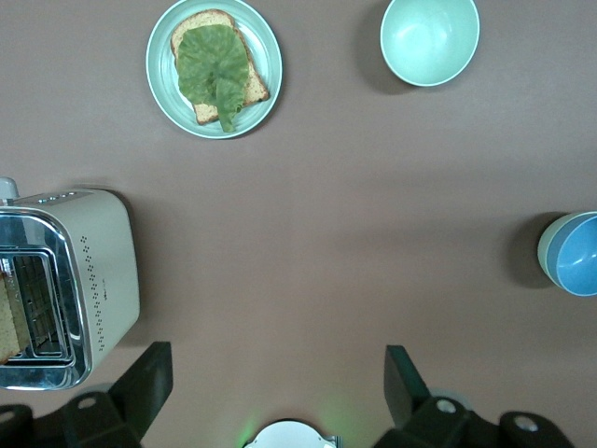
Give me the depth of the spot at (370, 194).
59.5 centimetres, roughly.
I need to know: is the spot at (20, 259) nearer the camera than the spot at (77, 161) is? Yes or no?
Yes
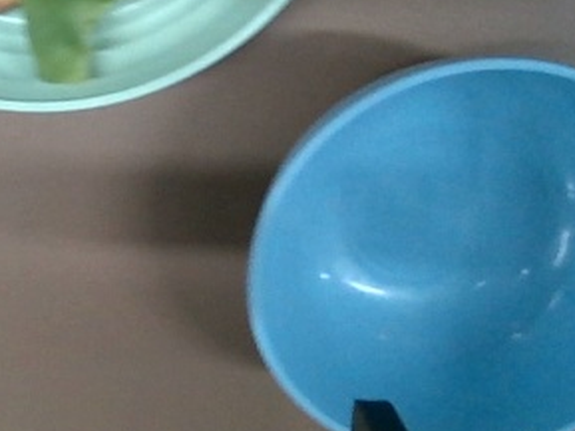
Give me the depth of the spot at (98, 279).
28.9 centimetres, roughly.
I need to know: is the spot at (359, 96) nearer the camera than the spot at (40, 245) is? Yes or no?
Yes
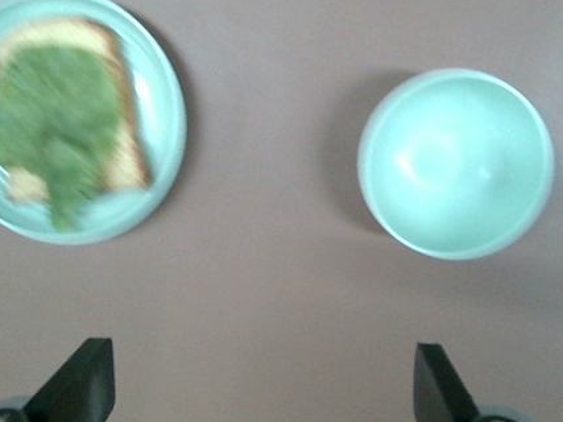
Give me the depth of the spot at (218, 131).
41.9 centimetres, roughly.
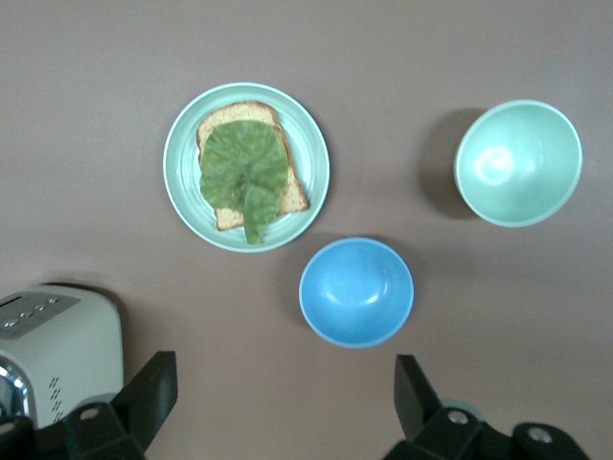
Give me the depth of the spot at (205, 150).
43.3 centimetres, roughly.
